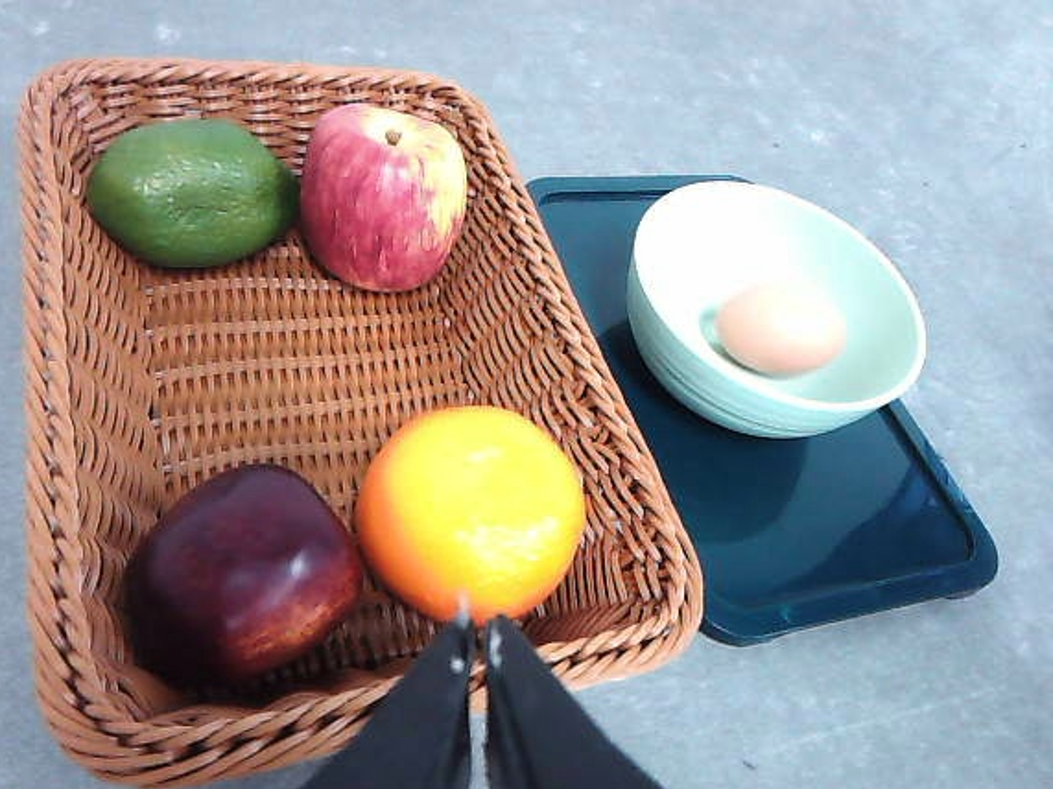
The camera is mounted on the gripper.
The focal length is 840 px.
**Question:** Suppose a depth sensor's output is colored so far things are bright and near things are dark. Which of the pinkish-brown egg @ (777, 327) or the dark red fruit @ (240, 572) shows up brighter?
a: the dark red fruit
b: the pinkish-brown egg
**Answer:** b

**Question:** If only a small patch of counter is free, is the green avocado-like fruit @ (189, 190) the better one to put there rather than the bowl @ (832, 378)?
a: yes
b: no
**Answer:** a

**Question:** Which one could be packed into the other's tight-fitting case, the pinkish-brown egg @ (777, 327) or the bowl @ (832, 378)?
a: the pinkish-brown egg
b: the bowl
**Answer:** a

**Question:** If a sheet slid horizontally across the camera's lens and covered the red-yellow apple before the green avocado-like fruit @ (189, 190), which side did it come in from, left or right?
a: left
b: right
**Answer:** b

